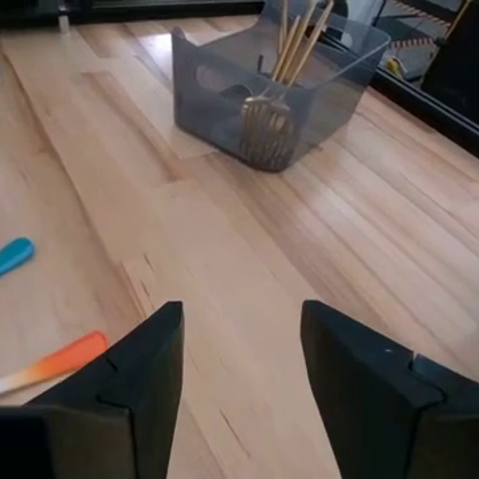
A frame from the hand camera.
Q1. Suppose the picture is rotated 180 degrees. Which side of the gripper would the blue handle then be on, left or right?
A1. Right

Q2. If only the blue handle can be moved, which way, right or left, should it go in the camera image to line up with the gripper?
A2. Right

